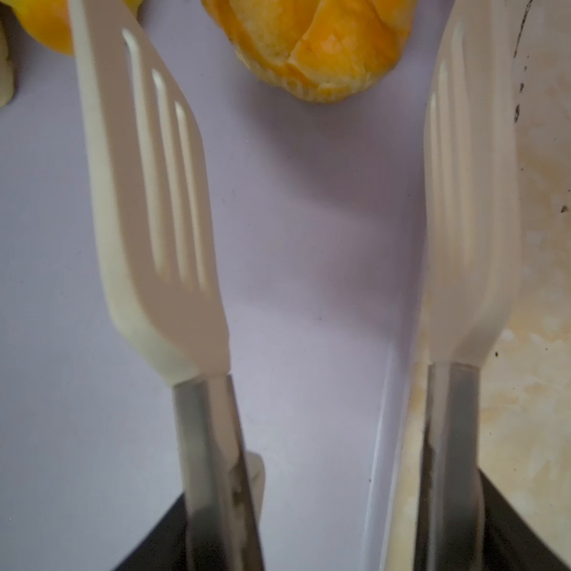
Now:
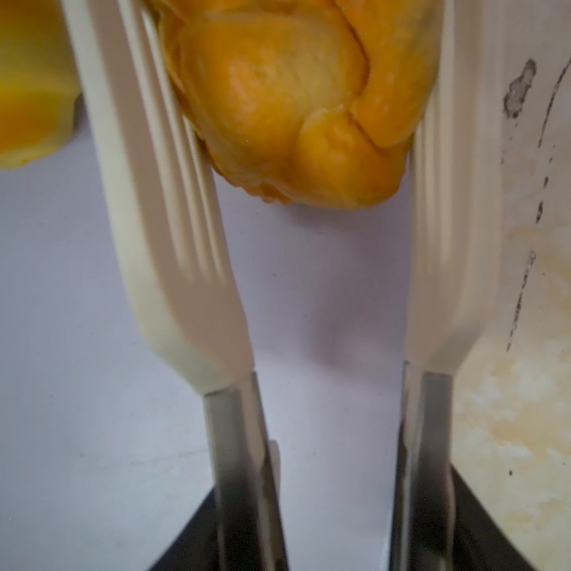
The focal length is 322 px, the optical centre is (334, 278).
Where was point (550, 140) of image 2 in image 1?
[524, 51]
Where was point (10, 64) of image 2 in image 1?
out of view
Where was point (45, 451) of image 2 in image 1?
[100, 299]
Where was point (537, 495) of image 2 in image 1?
[522, 378]
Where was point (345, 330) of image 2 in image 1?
[347, 208]
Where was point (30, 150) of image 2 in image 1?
hidden
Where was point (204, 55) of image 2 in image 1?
out of view
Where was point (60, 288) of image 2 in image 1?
hidden
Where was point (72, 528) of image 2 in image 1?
[118, 369]
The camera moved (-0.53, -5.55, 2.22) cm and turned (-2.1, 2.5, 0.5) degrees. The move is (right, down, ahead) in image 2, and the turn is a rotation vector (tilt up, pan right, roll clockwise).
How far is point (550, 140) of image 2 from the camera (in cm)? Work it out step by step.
Match in image 1: (524, 51)
Lens distortion: small, but non-square pixels can throw off triangulation
Depth ≈ 13.2 cm
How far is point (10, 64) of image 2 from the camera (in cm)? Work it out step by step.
Match in image 1: out of view, so can't triangulate
Depth ≈ 8.0 cm
